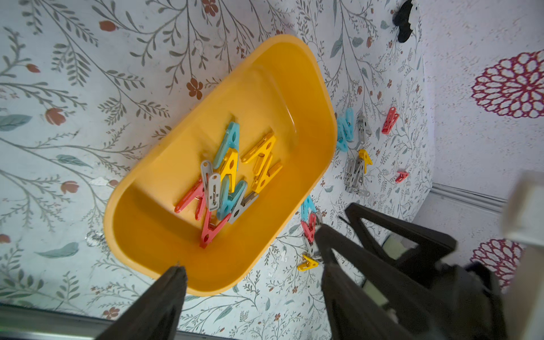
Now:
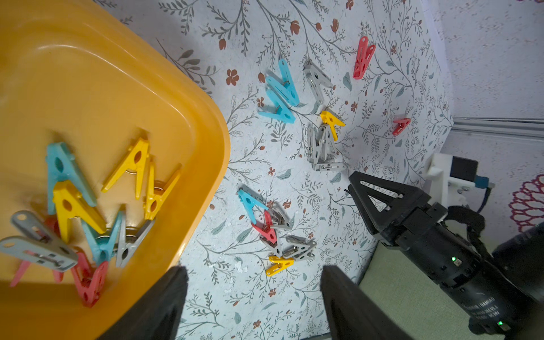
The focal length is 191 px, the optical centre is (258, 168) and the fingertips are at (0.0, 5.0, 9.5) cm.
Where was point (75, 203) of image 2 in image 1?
[235, 165]
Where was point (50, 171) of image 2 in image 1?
[228, 139]
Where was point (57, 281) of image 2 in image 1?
[194, 219]
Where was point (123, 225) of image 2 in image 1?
[244, 191]
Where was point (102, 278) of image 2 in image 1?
[221, 227]
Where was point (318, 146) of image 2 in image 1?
[355, 173]
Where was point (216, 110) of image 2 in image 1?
[335, 126]
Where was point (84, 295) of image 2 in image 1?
[205, 236]
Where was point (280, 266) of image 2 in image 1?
[308, 266]
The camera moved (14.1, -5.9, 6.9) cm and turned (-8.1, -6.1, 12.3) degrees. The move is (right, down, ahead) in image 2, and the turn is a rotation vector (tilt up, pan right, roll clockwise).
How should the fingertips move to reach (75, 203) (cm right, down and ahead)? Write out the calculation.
Same point in image 1: (235, 165)
Lens distortion: small
With the camera's turn undone = (235, 165) rotated by (8.1, 6.1, -12.3) degrees = (252, 141)
Disparity in x = 252 − 75 = 177 px
Pixels from centre = 252 − 258 = -6 px
Depth = (focal length × move right − pixels from centre × move ahead) ÷ disparity = (191 × 14.1 − (-6) × 6.9) ÷ 177 = (2693.1 − (-41.4)) ÷ 177 = 2734.5 ÷ 177 = 15.4 cm
Right of the camera = (x − centre x) × depth ÷ focal length = (75 − 258) × 15.4 ÷ 191 = -14.8 cm
Down from the camera = (y − centre y) × depth ÷ focal length = (203 − 168) × 15.4 ÷ 191 = 2.8 cm
From the fingertips = (right, down, depth) − fingertips = (-14.8, 2.8, 15.4) − (0.0, 5.0, 9.5) = (-14.8, -2.2, 5.9) cm
Between the fingers? no
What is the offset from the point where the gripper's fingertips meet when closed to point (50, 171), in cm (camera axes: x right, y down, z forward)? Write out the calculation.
Same point in image 1: (228, 139)
Lens distortion: small
With the camera's turn undone = (228, 139) rotated by (8.1, 6.1, -12.3) degrees = (239, 116)
Disparity in x = 239 − 50 = 189 px
Pixels from centre = 239 − 258 = -19 px
Depth = (focal length × move right − pixels from centre × move ahead) ÷ disparity = (191 × 14.1 − (-19) × 6.9) ÷ 189 = (2693.1 − (-131.1)) ÷ 189 = 2824.2 ÷ 189 = 14.9 cm
Right of the camera = (x − centre x) × depth ÷ focal length = (50 − 258) × 14.9 ÷ 191 = -16.2 cm
Down from the camera = (y − centre y) × depth ÷ focal length = (171 − 168) × 14.9 ÷ 191 = 0.2 cm
From the fingertips = (right, down, depth) − fingertips = (-16.2, 0.2, 14.9) − (0.0, 5.0, 9.5) = (-16.2, -4.8, 5.4) cm
Between the fingers? no
